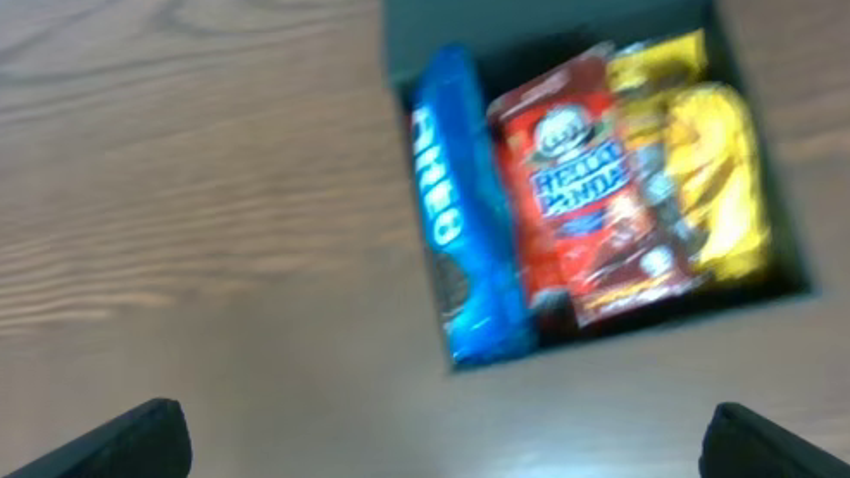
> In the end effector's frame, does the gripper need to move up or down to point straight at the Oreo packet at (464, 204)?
down
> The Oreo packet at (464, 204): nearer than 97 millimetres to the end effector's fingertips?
no
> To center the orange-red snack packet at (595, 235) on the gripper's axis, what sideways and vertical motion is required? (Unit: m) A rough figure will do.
0.09 to the right; 0.07 down
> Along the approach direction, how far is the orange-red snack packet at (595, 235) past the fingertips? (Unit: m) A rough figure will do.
0.21
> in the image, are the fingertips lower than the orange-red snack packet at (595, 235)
yes
